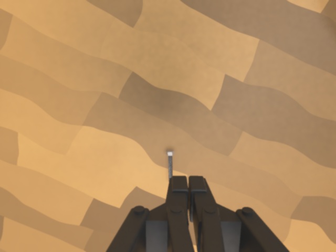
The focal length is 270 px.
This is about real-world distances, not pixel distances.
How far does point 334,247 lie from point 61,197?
26.3 centimetres

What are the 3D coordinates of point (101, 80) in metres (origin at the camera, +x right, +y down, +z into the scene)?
(-0.054, -0.037, 0.223)

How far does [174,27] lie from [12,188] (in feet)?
0.68

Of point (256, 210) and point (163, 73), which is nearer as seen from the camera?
point (163, 73)

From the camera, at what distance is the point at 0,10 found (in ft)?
0.69

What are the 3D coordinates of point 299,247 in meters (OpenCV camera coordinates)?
(0.127, 0.118, 0.264)

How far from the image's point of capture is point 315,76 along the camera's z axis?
215 millimetres

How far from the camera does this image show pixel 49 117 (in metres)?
0.23

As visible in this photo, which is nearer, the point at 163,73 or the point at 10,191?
the point at 163,73

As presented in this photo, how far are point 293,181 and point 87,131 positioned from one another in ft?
0.61

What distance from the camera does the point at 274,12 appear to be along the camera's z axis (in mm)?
203

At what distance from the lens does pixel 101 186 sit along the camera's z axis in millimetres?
253

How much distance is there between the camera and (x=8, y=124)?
0.781ft

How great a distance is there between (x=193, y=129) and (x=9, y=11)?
172 millimetres

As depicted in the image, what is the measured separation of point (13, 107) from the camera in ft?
0.77

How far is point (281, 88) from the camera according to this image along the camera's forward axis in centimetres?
21.9
